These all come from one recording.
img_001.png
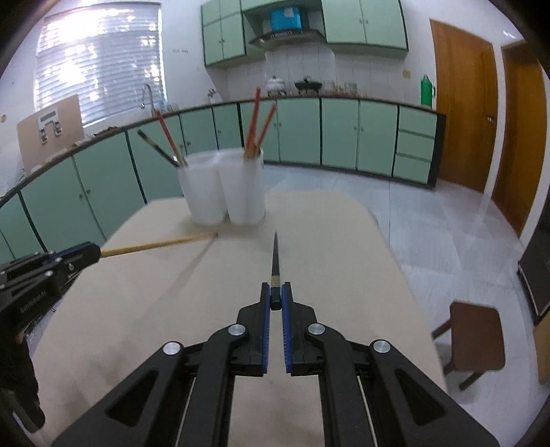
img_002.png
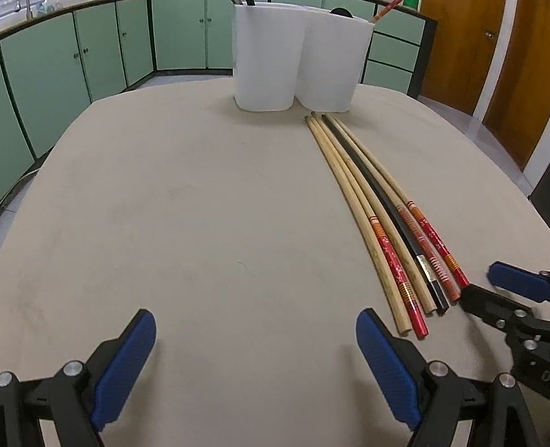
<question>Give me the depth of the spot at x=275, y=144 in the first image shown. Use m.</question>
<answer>Close to 2.18m.</answer>
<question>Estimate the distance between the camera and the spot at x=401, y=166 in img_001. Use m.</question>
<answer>About 1.67m.</answer>
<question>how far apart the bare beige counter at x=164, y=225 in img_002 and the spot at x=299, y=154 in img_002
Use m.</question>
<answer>I'd say 0.13m.</answer>
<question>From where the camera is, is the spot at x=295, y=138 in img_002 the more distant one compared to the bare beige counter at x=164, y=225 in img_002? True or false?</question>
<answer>True.</answer>
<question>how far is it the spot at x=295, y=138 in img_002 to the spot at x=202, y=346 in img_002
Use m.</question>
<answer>Best guess: 0.20m.</answer>
